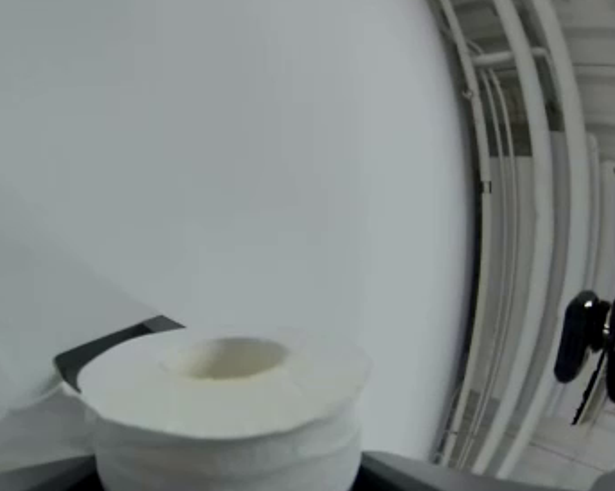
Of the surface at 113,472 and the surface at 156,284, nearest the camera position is the surface at 113,472.
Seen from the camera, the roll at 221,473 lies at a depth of 4.0 cm.
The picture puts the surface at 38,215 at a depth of 13.3 cm.
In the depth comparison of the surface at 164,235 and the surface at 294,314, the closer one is the surface at 164,235.
